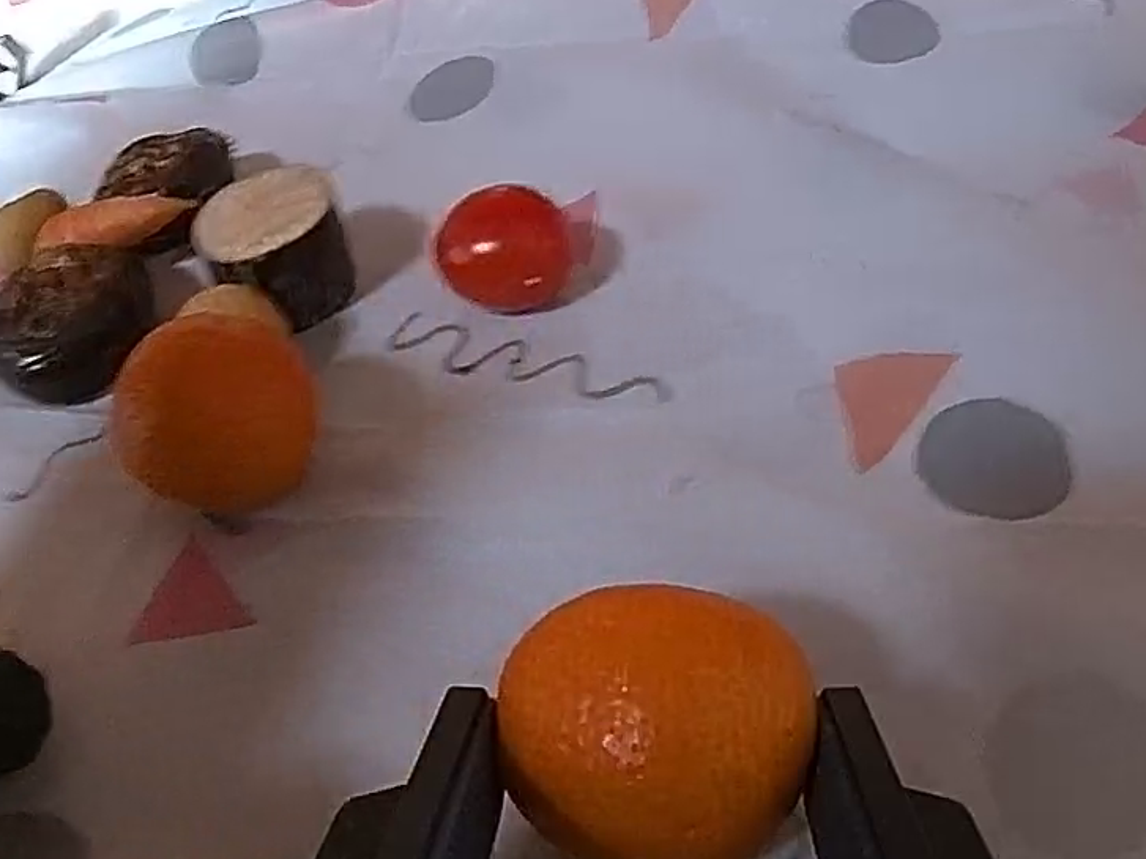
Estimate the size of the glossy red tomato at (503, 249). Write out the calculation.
True span ≈ 3.1 cm
Opposite edges: (434, 249), (573, 249)
Apparent span = 573 − 434 = 139 px
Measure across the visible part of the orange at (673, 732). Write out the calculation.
True span ≈ 3.7 cm
Opposite edges: (500, 680), (806, 773)
Apparent span = √((806 − 500)² + (773 − 680)²) = 320 px
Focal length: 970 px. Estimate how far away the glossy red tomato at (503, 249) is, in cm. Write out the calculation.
Distance = focal length × true span / apparent span = 970 × 3.1 / 139 = 21.6 cm
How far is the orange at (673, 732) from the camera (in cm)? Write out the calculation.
Distance = focal length × true span / apparent span = 970 × 3.7 / 320 = 11.2 cm
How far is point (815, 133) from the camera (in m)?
0.250
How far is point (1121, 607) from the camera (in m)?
0.145
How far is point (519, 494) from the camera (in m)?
0.173
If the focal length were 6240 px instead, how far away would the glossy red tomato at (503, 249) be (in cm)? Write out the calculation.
Distance = focal length × true span / apparent span = 6240 × 3.1 / 139 = 139.2 cm
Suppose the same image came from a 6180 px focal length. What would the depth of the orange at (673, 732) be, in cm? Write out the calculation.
Distance = focal length × true span / apparent span = 6180 × 3.7 / 320 = 71.5 cm
